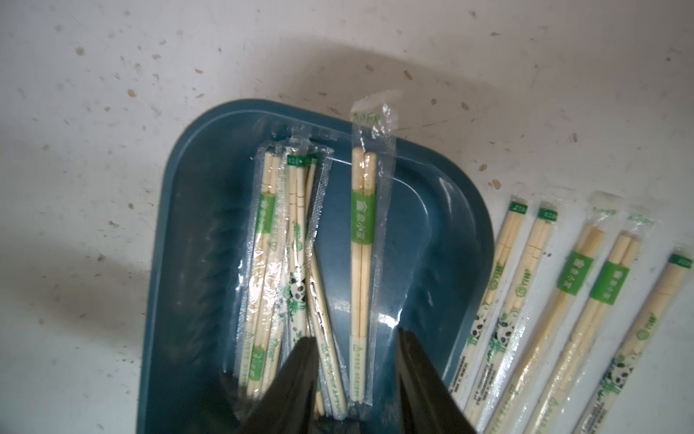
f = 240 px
Estimate how far from the lens pixel (592, 398) is.
=> The camera is separated from pixel (592, 398) by 19 cm.
Report the depth value at pixel (441, 267).
=> The distance between the camera and pixel (441, 267) comes out to 16 cm.
distance camera pixel (422, 319)
=> The range from the camera to pixel (422, 319) is 16 cm.
How much more distant than pixel (411, 29) is pixel (228, 349)?
=> Pixel (228, 349) is farther from the camera than pixel (411, 29) by 4 cm.
If I'm looking through this camera, how far away is pixel (196, 264)?
=> From the viewpoint of this photo, pixel (196, 264) is 16 cm away.
How far do you reckon pixel (592, 398) is from pixel (196, 264)?
=> The distance from pixel (592, 398) to pixel (196, 264) is 31 cm.
